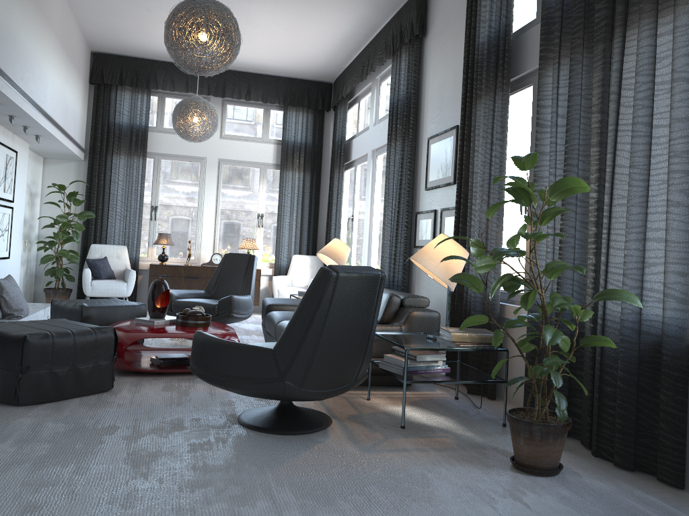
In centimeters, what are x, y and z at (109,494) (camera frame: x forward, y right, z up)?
(204, -80, -89)

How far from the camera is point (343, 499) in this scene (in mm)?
2107

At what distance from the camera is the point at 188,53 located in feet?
13.7

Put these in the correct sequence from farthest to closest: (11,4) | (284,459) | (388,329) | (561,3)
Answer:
1. (11,4)
2. (388,329)
3. (561,3)
4. (284,459)

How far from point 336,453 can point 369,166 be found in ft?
15.5

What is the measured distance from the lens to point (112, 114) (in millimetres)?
7723

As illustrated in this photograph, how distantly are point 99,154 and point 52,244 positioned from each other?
1.34 m

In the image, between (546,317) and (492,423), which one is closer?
(546,317)

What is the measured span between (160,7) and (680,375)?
576cm

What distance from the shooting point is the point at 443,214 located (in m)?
4.83

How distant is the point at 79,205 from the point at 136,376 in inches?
152

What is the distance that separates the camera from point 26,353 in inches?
120

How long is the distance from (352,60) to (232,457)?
19.5 feet

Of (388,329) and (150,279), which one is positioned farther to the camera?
(150,279)

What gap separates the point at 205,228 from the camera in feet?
26.7

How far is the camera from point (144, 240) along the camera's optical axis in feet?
26.1

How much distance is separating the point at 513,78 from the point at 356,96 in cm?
402

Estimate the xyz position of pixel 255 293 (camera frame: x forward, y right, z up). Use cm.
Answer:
(780, -117, -78)

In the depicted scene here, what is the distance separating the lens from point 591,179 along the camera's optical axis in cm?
295

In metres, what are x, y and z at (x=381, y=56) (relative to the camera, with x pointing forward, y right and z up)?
(6.33, 0.39, 1.89)

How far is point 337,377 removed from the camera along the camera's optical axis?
9.14ft

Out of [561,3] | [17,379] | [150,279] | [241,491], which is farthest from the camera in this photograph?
[150,279]

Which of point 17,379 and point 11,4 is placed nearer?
point 17,379
